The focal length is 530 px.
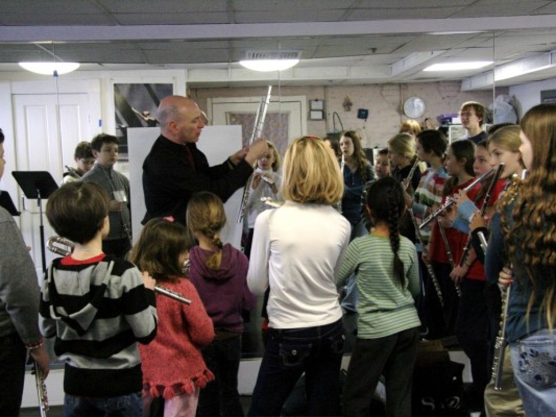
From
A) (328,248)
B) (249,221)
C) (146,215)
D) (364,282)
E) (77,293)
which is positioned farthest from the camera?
(249,221)

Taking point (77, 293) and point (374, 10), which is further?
point (374, 10)

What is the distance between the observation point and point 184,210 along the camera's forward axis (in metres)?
2.56

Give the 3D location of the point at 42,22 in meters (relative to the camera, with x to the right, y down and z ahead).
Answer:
(-1.54, -1.22, 3.48)

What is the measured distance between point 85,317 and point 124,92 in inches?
86.3

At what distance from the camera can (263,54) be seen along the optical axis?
11.6ft

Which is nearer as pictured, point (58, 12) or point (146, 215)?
point (146, 215)

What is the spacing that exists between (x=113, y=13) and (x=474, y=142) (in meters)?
2.38

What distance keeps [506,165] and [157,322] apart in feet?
5.82

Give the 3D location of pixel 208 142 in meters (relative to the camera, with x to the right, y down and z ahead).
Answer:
(-0.44, -0.42, 3.38)

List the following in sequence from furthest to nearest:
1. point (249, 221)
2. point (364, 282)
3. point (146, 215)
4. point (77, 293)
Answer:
1. point (249, 221)
2. point (146, 215)
3. point (364, 282)
4. point (77, 293)

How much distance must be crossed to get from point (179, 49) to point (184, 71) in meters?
0.17

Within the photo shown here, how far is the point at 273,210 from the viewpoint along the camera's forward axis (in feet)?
6.40

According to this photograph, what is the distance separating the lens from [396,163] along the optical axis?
349cm

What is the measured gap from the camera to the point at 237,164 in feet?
8.18

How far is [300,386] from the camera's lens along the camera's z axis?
3.05 meters

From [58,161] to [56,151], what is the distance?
0.06 m

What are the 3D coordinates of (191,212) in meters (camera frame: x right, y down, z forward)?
(-0.38, 0.02, 2.34)

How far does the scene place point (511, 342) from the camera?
5.08 ft

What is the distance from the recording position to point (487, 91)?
3.67m

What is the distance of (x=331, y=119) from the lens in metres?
3.54

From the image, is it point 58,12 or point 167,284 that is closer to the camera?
point 167,284

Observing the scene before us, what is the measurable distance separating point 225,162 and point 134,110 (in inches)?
40.4
